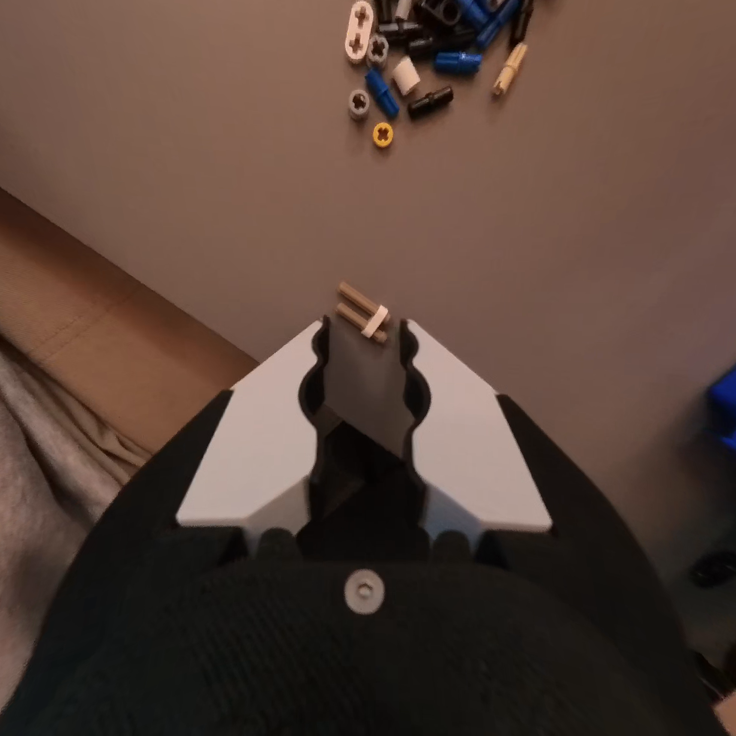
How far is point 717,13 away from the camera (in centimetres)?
11.7

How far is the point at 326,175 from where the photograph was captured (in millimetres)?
130

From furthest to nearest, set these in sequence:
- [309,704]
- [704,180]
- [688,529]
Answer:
[688,529] > [704,180] > [309,704]

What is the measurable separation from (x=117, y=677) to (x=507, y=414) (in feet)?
0.270

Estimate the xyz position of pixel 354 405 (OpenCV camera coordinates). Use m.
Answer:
(-0.007, 0.017, 0.172)

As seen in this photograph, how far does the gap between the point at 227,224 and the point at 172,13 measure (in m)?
0.066

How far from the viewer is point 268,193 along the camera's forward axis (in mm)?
131

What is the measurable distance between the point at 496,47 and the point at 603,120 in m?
0.050

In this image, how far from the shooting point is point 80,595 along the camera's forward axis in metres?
0.054

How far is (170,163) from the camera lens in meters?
0.125

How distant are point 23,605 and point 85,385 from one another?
3.65 inches

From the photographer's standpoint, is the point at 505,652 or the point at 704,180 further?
the point at 704,180

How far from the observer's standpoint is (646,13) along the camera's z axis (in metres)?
0.116

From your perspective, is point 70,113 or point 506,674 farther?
point 70,113

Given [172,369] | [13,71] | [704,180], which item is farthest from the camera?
[172,369]

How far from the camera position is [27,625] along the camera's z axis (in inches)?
5.69

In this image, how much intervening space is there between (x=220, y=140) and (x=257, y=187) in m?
0.020

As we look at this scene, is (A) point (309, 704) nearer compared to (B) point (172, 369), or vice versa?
(A) point (309, 704)

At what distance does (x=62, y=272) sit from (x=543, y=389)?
240 mm

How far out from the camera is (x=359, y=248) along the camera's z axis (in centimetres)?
14.2

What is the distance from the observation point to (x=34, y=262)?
0.512 ft

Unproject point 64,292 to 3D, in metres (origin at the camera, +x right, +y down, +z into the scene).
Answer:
(-0.145, -0.037, 0.163)

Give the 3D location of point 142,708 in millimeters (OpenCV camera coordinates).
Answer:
(-26, 39, 42)
